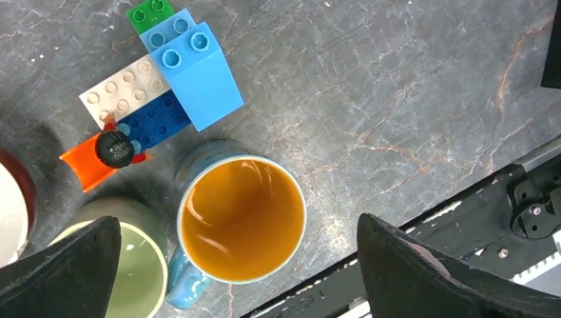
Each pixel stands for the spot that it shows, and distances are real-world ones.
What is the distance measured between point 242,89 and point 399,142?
0.530 feet

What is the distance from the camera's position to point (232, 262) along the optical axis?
0.943ft

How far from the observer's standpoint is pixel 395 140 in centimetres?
40.9

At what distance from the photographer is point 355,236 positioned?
1.353ft

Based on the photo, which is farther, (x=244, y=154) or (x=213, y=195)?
(x=213, y=195)

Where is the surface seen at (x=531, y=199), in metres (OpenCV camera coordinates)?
(0.260, 0.043, 0.449)

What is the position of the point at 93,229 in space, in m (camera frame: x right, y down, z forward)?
(-0.057, 0.021, 0.119)

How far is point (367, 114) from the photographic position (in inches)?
15.65

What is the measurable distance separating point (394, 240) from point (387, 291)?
16mm

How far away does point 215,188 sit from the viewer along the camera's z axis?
14.13 inches

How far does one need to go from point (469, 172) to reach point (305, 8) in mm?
234

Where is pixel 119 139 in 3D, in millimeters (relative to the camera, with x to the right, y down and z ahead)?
(-108, -13, 266)

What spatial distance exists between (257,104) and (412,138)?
0.517 feet

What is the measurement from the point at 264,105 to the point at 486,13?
233 mm

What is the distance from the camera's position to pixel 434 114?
0.416 m

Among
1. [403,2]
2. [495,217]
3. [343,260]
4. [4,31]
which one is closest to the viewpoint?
[4,31]

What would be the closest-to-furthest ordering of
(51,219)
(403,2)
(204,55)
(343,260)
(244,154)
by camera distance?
1. (204,55)
2. (244,154)
3. (51,219)
4. (403,2)
5. (343,260)

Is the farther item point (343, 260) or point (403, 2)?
point (343, 260)

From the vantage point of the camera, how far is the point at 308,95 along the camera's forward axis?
0.380 m

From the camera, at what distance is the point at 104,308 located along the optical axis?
0.124 metres

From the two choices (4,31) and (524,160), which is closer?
(4,31)

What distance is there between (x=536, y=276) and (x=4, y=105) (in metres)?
0.559

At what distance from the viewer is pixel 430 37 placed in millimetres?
403
